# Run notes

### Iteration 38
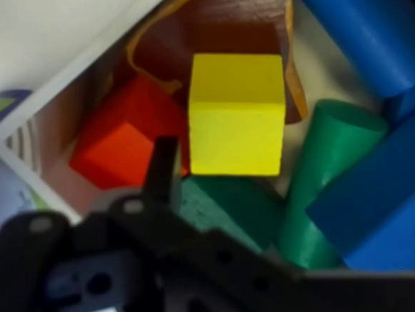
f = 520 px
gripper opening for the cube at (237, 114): 0.030 m

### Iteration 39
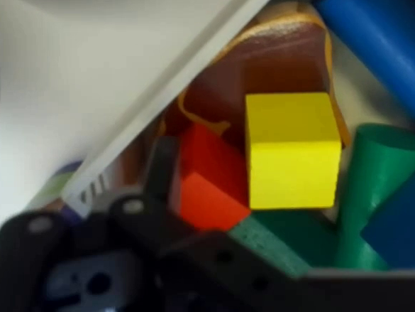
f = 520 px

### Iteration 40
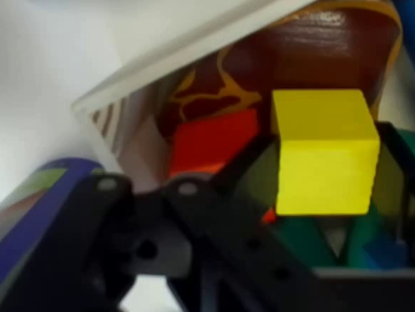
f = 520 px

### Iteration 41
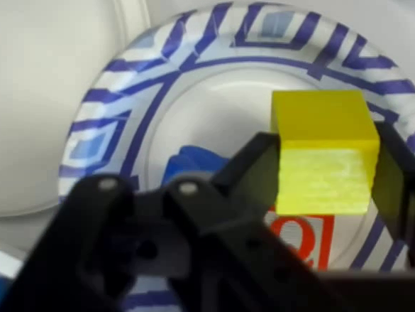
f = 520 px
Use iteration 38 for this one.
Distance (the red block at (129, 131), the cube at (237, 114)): 0.037 m
